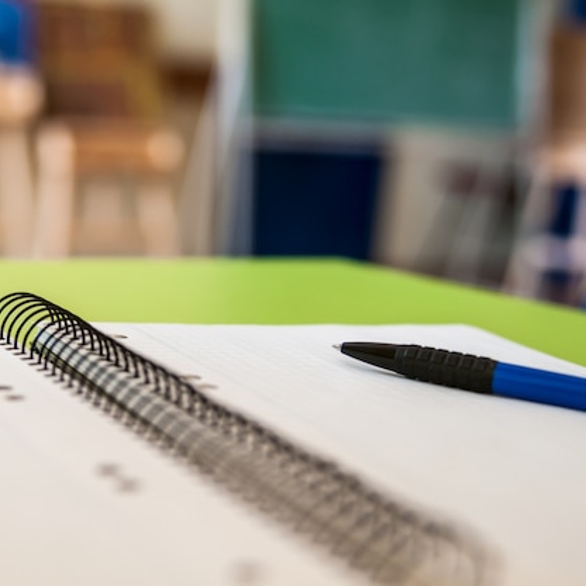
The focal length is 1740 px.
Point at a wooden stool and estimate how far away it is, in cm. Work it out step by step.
Location: (111, 165)
Edges: (38, 179), (173, 178)
Apparent size = sqrt((173 - 38)^2 + (179 - 178)^2) = 135 px
Actual size: about 34.3 cm
Depth = focal length * actual size / apparent size = 1740 * 34.3 / 135 = 442.1 cm
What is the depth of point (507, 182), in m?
5.03
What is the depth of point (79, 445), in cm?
183.2
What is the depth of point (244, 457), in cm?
180.9
